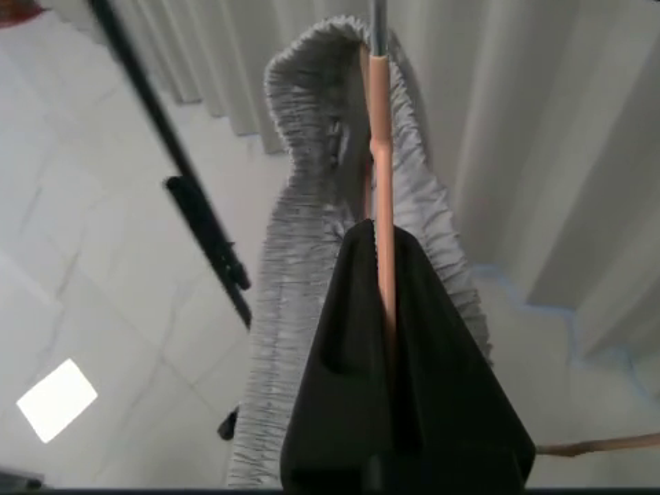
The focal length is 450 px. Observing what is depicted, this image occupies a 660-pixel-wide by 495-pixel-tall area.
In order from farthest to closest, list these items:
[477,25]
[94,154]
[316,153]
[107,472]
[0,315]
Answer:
[94,154]
[0,315]
[107,472]
[477,25]
[316,153]

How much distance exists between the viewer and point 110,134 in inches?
70.42

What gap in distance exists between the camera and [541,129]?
0.87 m

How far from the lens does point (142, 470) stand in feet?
3.47

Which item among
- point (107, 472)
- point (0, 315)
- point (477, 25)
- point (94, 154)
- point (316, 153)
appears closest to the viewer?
point (316, 153)

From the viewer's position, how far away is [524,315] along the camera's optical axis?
3.946 feet

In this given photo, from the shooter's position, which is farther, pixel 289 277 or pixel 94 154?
pixel 94 154

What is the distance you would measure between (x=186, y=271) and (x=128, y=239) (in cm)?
25.7

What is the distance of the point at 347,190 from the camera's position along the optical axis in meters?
0.22

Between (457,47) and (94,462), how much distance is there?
4.103 feet

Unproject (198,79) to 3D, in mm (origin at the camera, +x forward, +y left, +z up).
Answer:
(1626, 478, 616)

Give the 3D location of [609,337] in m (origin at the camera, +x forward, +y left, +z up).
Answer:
(1.044, -0.673, -0.216)

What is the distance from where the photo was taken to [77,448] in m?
1.09

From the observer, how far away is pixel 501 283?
126.0cm

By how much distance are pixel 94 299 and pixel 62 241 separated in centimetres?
28.6

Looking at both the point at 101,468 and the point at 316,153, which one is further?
the point at 101,468

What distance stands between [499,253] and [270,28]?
2.931 feet

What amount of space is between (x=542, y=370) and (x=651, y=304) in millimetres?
306

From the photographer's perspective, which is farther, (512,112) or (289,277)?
(512,112)

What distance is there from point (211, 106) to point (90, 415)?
1154 millimetres

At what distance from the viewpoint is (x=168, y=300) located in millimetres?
1325

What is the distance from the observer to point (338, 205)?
0.22m

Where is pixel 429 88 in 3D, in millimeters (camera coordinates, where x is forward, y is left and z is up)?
(988, -224, 357)
